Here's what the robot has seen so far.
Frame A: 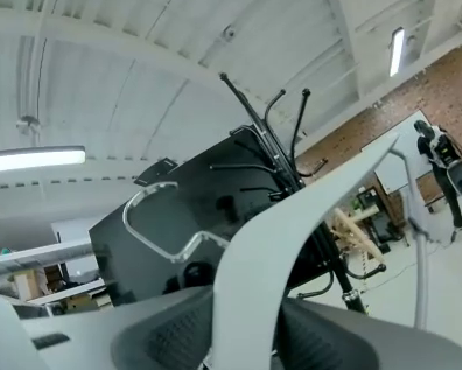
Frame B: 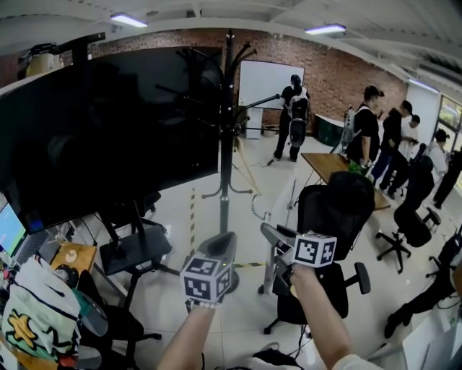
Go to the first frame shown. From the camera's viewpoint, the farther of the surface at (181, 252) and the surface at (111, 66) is the surface at (111, 66).
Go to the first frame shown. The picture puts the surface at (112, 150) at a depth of two hundred eleven centimetres.
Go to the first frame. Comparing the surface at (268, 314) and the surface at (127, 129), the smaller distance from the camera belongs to the surface at (268, 314).
